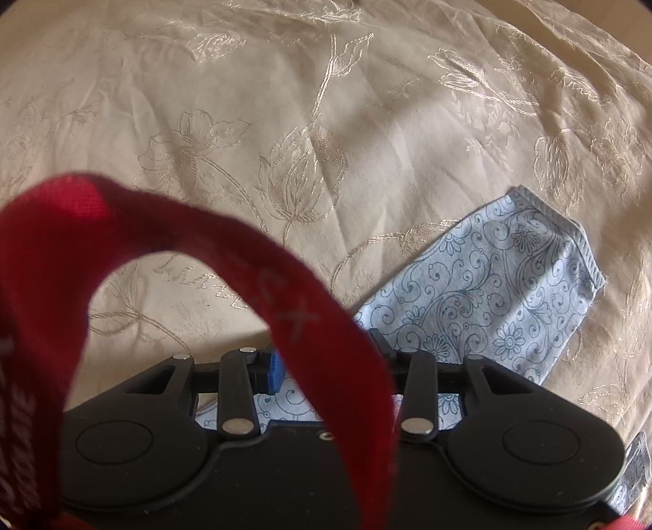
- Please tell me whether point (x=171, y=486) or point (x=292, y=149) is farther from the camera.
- point (x=292, y=149)
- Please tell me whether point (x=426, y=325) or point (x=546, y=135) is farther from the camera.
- point (x=546, y=135)
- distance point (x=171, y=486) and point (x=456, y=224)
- 0.17 meters
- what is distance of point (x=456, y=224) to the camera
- 0.16 meters
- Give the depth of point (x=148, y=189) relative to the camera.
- 0.16 meters
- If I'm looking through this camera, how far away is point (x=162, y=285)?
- 0.15 meters
